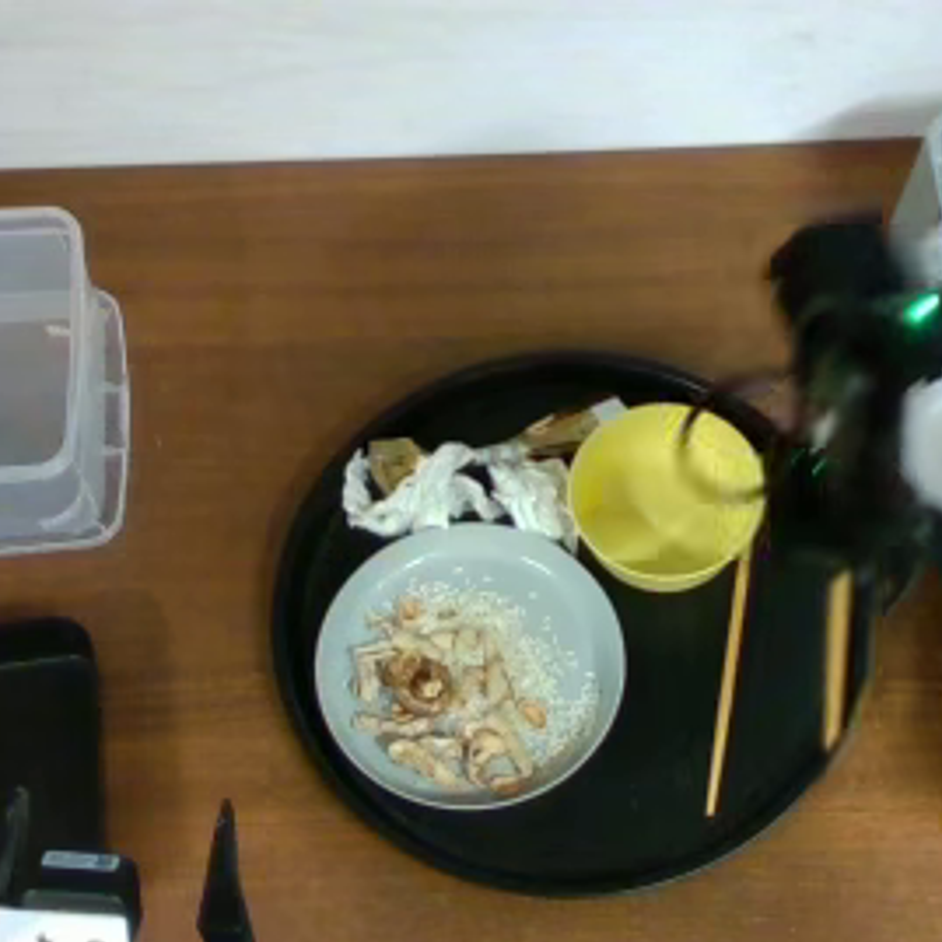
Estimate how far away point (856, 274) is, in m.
0.706
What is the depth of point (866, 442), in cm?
68.3
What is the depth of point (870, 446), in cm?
68.2
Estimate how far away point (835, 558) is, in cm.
80.2
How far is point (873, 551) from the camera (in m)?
0.798
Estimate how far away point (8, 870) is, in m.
0.762
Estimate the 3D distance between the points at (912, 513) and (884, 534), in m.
0.025
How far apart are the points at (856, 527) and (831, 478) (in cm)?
2.8
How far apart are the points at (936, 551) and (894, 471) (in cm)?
11.1
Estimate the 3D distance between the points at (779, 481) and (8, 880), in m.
0.425
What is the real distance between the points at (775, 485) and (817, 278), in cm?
12.3
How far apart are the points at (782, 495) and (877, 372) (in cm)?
16.3
